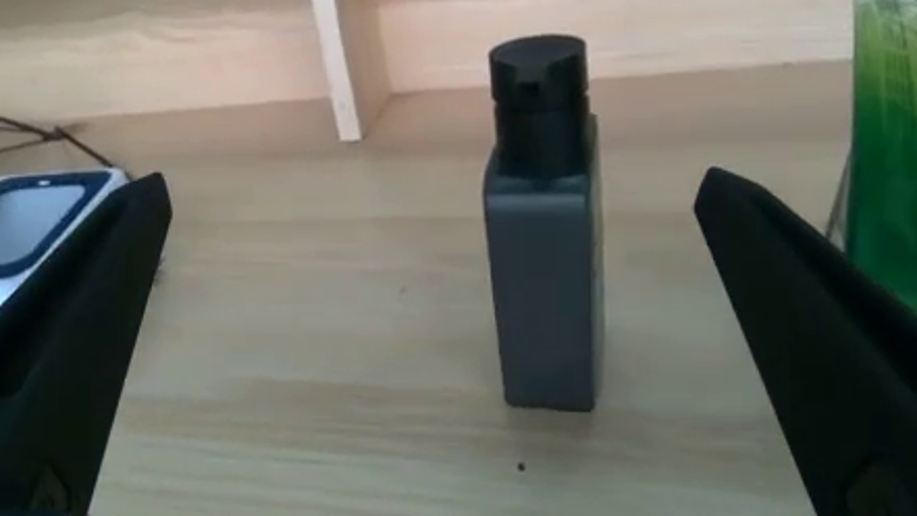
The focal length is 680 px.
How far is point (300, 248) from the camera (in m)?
0.410
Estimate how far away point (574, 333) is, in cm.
24.2
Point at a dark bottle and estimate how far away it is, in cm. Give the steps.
Location: (541, 179)
Edges: (487, 226), (599, 222)
Span in pixels = √((599 - 487)² + (226 - 222)²) = 112 px
Real span ≈ 3.5 cm
Depth = focal length · real span / span in pixels = 680 · 3.5 / 112 = 21.2 cm
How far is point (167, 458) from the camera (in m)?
0.288
